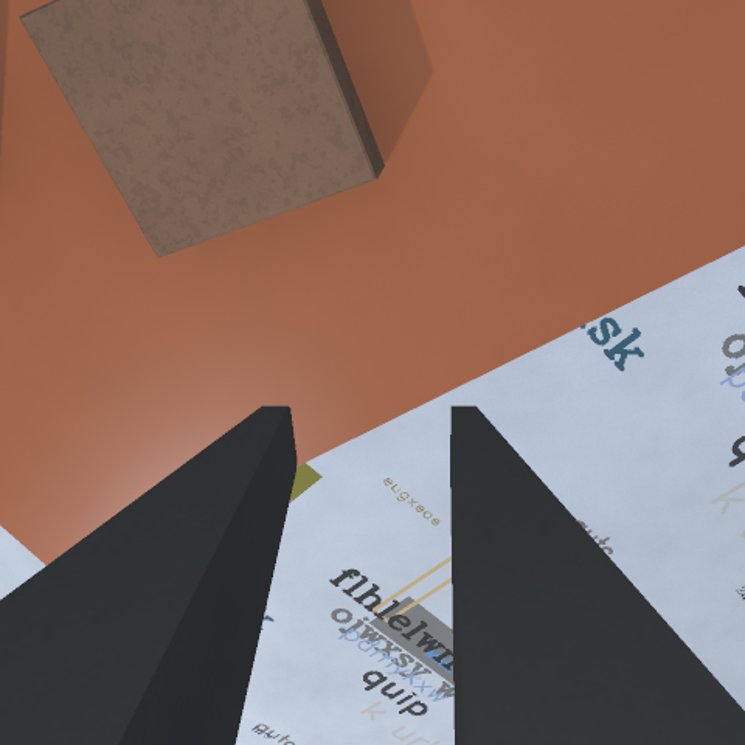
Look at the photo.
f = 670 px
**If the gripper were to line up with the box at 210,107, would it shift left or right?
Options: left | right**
left

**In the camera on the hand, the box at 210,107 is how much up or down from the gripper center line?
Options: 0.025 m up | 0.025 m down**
0.025 m up

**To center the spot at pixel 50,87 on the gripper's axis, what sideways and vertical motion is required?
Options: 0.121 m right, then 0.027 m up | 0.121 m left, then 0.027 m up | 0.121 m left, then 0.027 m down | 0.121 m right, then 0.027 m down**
0.121 m left, then 0.027 m up

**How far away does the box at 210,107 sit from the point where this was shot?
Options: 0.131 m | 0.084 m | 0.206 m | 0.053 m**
0.206 m

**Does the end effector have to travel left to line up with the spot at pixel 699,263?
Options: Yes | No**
No

